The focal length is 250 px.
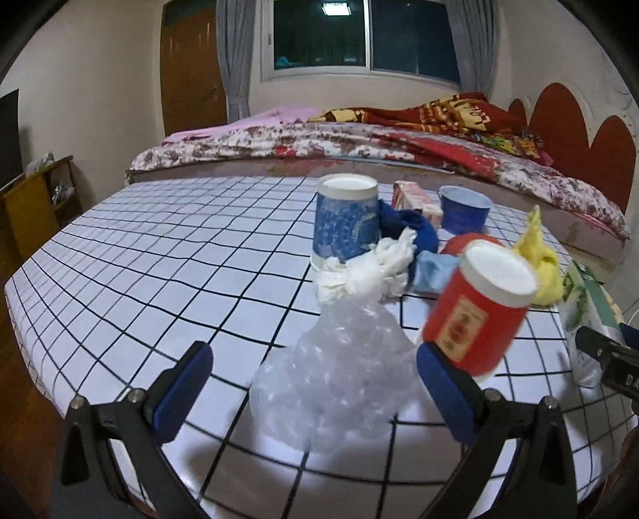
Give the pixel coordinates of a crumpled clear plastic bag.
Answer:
[332,379]

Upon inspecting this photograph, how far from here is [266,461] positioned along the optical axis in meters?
0.102

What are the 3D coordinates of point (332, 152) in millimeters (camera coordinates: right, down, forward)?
(43, -272, 511)

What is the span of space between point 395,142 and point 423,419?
1.770 feet

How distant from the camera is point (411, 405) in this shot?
4.96 inches

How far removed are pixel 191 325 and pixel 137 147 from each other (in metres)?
2.709

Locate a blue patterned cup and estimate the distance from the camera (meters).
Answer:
[344,218], 0.204 meters

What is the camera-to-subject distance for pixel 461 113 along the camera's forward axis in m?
0.964

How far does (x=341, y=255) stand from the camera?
0.724ft

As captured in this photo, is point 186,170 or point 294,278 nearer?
point 294,278

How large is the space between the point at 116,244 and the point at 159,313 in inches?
8.65

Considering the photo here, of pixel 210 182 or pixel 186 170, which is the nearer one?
pixel 210 182

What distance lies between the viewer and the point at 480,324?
0.344 feet

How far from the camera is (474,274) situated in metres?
0.105

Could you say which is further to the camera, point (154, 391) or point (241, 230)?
point (241, 230)

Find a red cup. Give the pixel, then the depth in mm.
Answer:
(478,308), 104 mm

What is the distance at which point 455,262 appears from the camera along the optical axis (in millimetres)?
162

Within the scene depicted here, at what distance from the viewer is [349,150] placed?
1.655 ft

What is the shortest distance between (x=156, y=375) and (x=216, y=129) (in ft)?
3.462

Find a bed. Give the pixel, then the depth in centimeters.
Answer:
[359, 148], 50.0 centimeters

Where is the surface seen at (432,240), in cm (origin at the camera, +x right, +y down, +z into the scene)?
(11.2, -2.9, 20.9)

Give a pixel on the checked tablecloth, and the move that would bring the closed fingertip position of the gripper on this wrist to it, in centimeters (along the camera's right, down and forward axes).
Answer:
[139,258], offset (-22.8, -5.2, 13.3)
